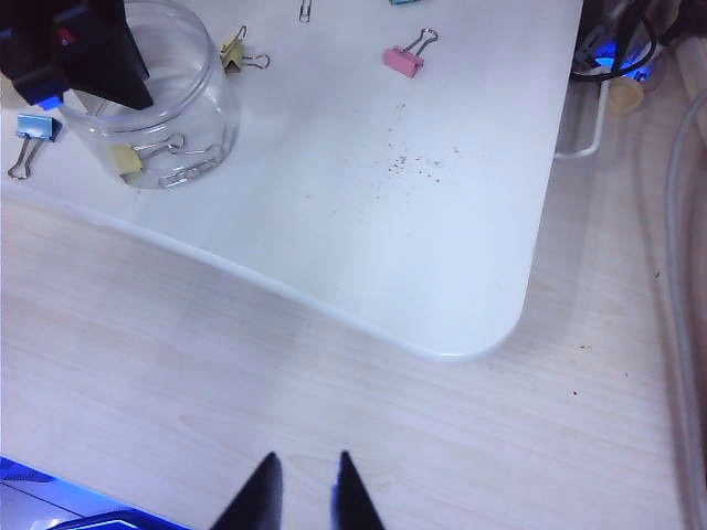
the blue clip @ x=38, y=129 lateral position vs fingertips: 22 centimeters to the left.
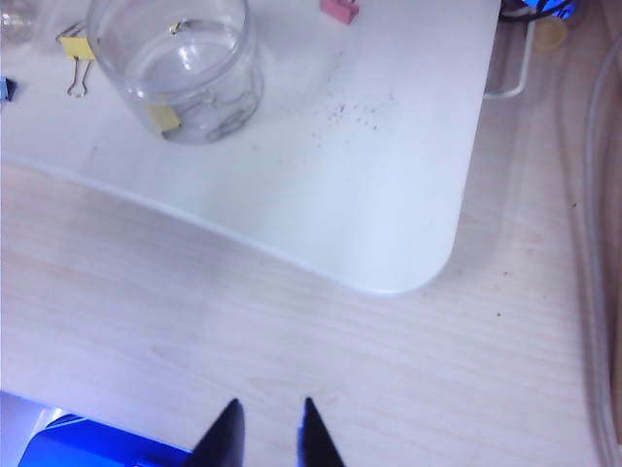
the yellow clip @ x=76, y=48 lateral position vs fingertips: 18 centimeters to the left.
